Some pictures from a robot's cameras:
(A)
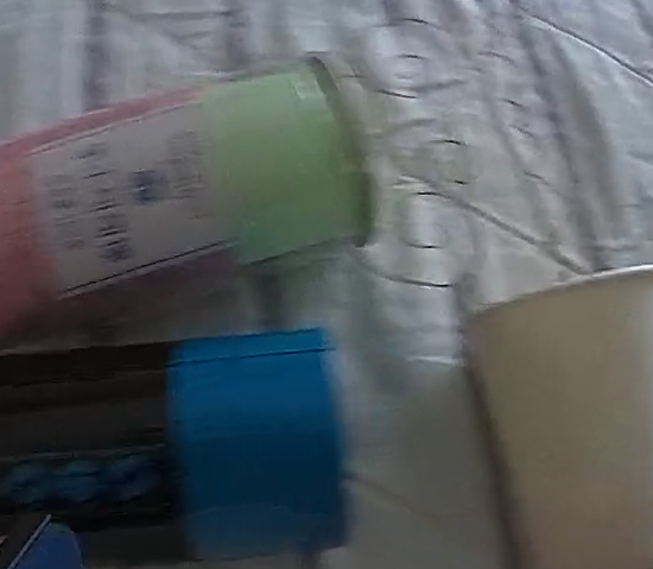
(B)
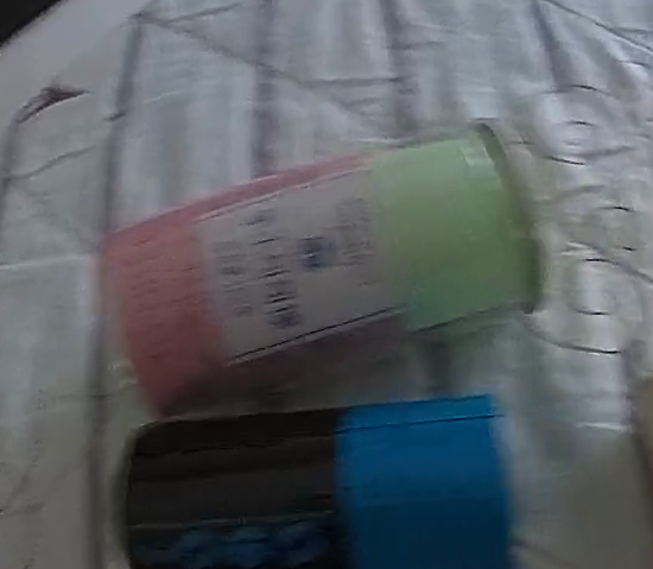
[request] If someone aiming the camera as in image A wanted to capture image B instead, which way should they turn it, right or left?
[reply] left
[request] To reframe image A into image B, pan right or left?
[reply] left
